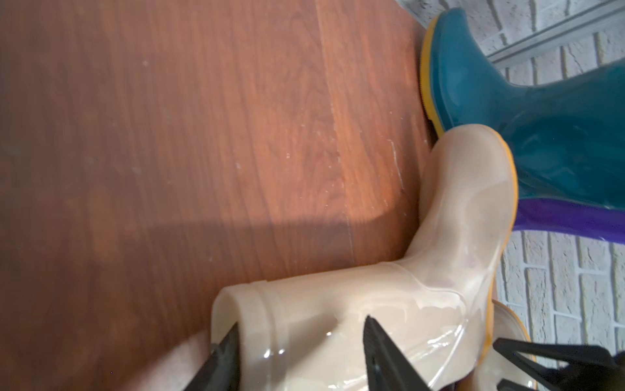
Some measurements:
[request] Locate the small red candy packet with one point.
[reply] This image doesn't seem to have a small red candy packet in it.
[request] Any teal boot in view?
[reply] yes
